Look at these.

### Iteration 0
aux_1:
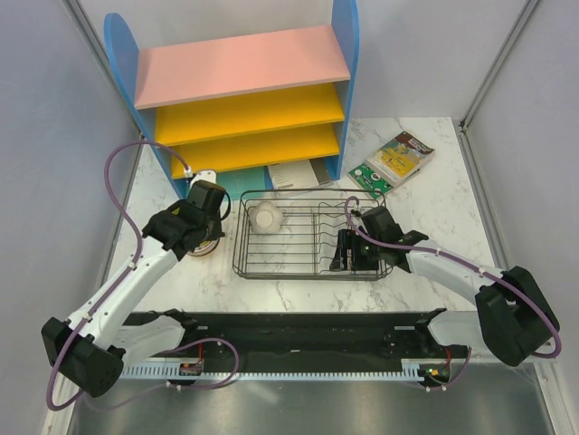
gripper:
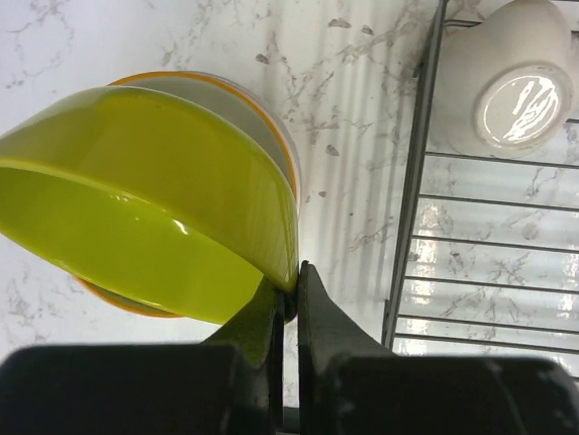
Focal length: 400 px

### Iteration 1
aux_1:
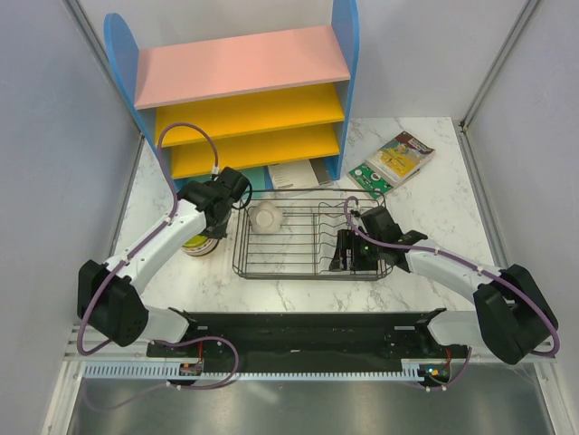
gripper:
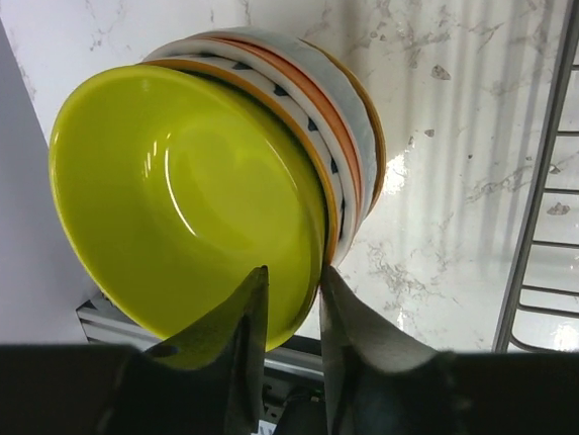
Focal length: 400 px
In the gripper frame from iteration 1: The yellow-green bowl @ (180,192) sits 0.189 metres from the camera.
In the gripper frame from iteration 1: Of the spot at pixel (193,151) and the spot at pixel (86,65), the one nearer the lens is the spot at pixel (193,151).
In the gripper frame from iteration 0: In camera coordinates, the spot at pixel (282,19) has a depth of 0.293 metres.
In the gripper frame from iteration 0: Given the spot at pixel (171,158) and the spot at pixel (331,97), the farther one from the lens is the spot at pixel (331,97).
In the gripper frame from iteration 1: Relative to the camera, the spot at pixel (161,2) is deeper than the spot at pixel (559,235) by 0.039 metres.
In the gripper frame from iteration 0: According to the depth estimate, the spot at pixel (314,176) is 0.307 metres from the camera.
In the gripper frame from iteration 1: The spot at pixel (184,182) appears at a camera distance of 0.188 metres.
